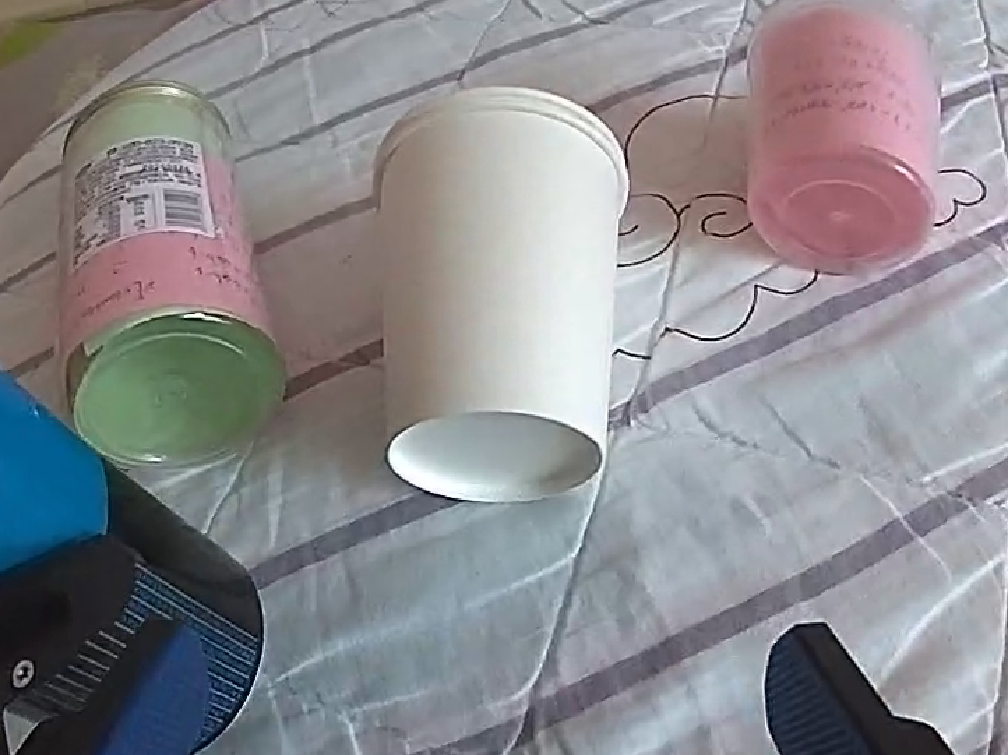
Q1. Work out how long the white paper cup located at (500, 194) is. In centimetres, please. Leave out the unit.
A1. 10.9

Q2. From this photo, how wide is the white paper cup located at (500, 194)? In centimetres, please. Leave out the unit.
A2. 5.8

